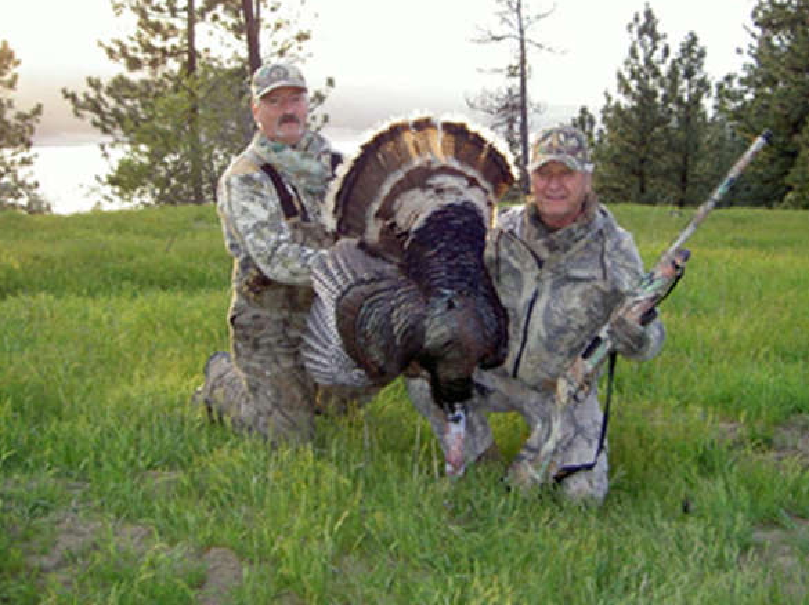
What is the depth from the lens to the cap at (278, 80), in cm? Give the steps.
Edge pixels: (250, 85), (303, 73)
Real size parallel to the image plane ≈ 17.4 cm
Apparent size = √((303 - 250)² + (85 - 73)²) = 54 px
Focal length ≈ 1060 px
Distance from the camera = focal length · real size / apparent size = 1060 · 17.4 / 54 = 341.6 cm
